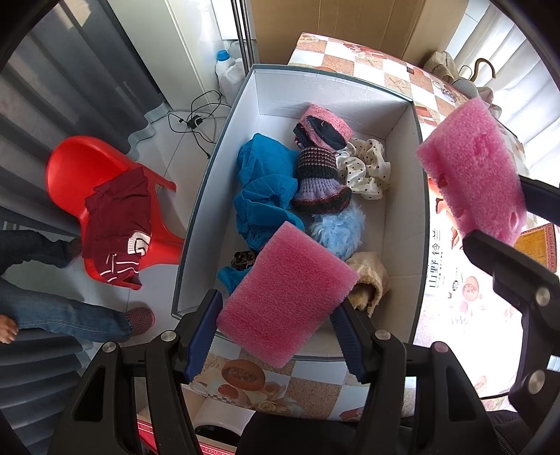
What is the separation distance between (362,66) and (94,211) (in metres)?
0.885

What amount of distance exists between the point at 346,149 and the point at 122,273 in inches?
25.72

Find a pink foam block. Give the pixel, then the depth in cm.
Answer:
(285, 294), 10.0 cm

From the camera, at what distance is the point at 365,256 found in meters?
0.203

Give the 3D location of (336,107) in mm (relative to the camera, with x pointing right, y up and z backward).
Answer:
(84, 178, -244)

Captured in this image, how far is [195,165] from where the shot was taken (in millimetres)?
899

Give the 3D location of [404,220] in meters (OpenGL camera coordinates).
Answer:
(0.140, 0.020, -0.203)

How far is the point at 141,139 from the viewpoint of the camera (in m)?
0.914

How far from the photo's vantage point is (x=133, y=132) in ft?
2.724

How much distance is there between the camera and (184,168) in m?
0.900

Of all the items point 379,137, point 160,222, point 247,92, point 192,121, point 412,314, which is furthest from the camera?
point 192,121

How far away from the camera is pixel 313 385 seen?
21.3cm

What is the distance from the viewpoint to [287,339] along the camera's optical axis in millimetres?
101

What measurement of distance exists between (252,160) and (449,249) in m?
0.240

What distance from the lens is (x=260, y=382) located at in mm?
216

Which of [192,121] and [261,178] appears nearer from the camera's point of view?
[261,178]

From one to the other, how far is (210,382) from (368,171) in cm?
32.8
